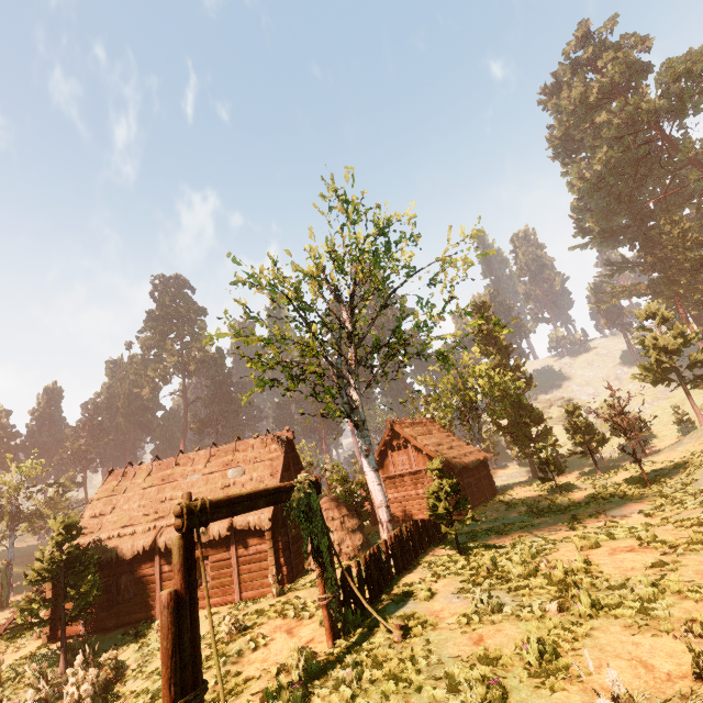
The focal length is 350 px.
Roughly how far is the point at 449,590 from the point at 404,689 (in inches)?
167

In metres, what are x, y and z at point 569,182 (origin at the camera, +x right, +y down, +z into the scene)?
(42.14, -32.59, 67.94)

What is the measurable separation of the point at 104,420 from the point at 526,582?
87927mm

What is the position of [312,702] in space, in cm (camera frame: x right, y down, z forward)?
(-67, 601, 602)

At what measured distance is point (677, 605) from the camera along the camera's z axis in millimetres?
6324

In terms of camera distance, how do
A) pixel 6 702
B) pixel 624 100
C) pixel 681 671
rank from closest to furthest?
1. pixel 681 671
2. pixel 6 702
3. pixel 624 100

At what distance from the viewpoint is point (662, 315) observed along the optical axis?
103 feet

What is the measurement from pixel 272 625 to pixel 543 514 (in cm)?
1686

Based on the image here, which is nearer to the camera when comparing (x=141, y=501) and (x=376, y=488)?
(x=376, y=488)

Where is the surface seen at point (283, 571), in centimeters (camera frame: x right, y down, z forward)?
(-319, 1040, 1659)

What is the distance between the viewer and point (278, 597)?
41.7 ft

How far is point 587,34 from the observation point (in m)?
59.7

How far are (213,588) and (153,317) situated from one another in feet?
234

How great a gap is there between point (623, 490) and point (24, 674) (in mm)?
30358

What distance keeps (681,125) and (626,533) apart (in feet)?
235

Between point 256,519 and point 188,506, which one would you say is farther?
point 256,519

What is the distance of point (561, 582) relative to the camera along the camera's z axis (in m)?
8.17

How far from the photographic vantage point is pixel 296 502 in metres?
8.12

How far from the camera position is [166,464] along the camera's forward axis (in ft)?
73.9

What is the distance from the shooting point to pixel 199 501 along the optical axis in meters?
6.29

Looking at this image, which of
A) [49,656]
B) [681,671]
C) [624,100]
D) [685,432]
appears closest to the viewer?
[681,671]

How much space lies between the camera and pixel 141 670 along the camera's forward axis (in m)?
12.9

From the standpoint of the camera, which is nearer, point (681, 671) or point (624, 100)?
point (681, 671)
